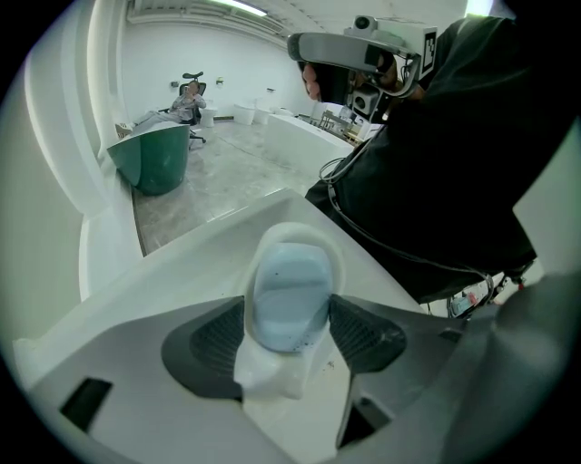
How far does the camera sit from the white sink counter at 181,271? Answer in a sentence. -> The white sink counter at 181,271 is at a depth of 12cm.
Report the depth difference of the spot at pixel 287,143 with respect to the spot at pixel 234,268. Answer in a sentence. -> The depth of the spot at pixel 287,143 exceeds that of the spot at pixel 234,268 by 158cm.
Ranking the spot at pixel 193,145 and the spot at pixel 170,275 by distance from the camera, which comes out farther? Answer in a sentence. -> Comparing the spot at pixel 193,145 with the spot at pixel 170,275, the object at greater depth is the spot at pixel 193,145.
